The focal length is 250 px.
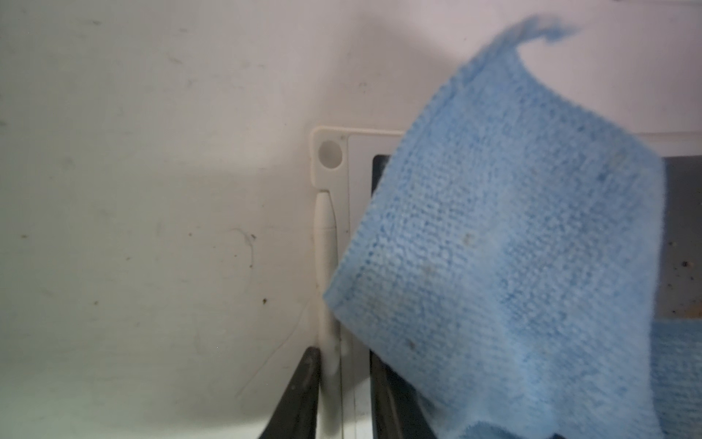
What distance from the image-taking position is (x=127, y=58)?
0.066m

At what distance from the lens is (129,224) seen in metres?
0.072

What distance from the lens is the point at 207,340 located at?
0.079m

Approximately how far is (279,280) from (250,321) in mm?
16

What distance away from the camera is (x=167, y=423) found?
0.081 m

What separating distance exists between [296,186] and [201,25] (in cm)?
4.8

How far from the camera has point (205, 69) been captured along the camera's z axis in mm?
69

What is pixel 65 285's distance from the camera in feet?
0.236

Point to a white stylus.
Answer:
[325, 243]

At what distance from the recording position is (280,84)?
0.238 ft

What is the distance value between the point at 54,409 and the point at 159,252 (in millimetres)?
57

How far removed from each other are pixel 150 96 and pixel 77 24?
0.022 meters

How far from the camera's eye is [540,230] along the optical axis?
6.8 cm

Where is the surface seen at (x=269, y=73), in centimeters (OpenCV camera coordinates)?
(-2.2, -3.9, 7.2)

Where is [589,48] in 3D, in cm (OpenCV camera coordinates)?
(7.9, -5.1, 8.0)

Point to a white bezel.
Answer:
(357, 159)
